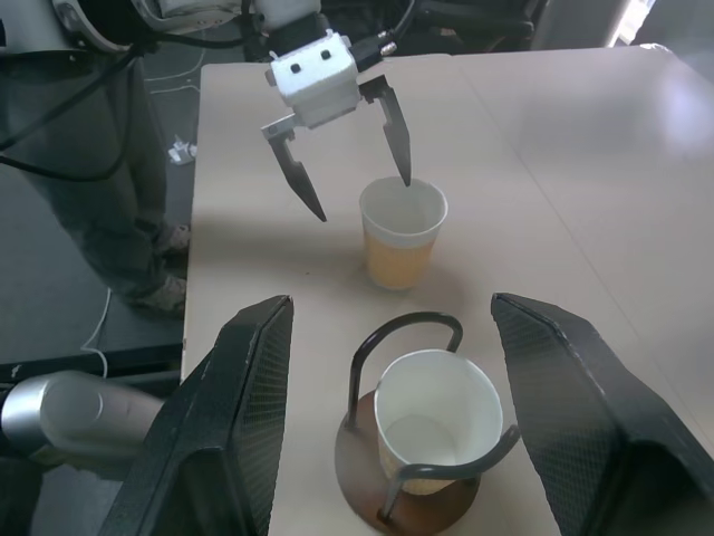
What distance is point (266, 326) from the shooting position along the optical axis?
8.0 cm

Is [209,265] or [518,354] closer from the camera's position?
[518,354]

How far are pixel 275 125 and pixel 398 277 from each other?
0.558 ft

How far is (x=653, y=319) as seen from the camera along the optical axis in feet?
1.32

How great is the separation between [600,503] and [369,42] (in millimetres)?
288

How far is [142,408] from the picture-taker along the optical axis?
1.566 ft

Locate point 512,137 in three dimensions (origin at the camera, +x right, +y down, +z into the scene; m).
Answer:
(0.210, -0.171, 0.570)

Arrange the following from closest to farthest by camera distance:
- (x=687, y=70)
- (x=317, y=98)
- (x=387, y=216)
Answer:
1. (x=317, y=98)
2. (x=387, y=216)
3. (x=687, y=70)

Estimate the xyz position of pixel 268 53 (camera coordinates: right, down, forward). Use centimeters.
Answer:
(-5.4, -14.0, 28.3)

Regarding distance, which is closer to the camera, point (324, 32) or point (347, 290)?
point (324, 32)

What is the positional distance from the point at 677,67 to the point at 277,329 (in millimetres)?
913

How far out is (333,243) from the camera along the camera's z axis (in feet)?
1.44

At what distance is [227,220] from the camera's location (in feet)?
1.50

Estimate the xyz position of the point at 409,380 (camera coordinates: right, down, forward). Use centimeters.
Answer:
(3.8, 7.2, 28.5)

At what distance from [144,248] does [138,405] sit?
0.79 m

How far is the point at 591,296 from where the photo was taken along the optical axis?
415 mm

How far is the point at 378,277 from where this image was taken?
1.311ft

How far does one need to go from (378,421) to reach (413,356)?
0.138 ft

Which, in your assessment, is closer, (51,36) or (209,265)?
(51,36)

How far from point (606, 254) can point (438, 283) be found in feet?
0.61

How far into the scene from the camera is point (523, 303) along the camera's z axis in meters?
0.09

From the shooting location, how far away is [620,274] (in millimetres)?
434

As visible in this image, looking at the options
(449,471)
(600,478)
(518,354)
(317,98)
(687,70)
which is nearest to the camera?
(600,478)
